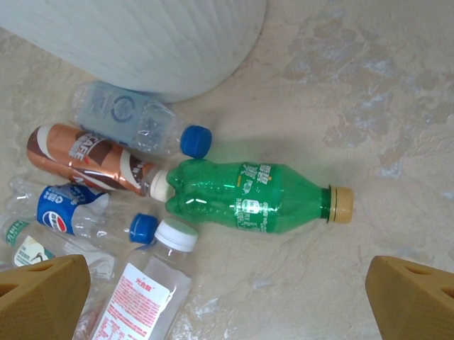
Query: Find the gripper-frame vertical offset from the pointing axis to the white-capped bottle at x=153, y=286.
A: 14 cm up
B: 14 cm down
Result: B
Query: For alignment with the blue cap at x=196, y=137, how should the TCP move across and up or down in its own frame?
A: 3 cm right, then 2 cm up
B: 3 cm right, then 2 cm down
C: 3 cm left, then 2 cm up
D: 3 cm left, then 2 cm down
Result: D
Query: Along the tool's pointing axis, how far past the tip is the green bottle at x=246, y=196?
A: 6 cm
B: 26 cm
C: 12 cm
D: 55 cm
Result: C
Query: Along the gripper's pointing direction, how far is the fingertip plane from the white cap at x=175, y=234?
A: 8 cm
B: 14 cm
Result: B
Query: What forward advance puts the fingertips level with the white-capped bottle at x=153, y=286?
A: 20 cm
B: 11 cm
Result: B
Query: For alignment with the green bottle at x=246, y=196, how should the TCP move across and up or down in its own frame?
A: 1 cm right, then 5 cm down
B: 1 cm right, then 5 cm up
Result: A
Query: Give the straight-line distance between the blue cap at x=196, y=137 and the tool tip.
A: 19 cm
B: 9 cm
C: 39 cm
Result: A
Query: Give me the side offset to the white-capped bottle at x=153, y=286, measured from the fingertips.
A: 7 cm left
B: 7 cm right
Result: A
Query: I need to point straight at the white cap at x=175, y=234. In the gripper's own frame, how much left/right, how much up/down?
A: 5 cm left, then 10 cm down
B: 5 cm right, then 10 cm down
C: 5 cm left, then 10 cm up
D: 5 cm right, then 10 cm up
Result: A
